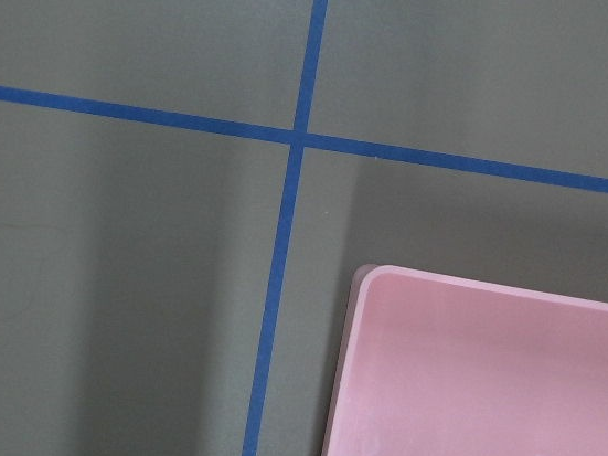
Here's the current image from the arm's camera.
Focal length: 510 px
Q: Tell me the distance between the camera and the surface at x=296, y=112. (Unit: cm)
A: Approximately 36.1 cm.
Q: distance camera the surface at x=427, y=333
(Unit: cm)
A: About 36.4 cm from the camera.
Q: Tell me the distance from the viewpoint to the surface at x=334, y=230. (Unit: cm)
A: 36.5 cm from the camera.
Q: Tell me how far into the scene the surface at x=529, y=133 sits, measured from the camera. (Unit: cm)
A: Close to 36.5 cm.
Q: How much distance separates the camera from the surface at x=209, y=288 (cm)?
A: That's 36.5 cm.
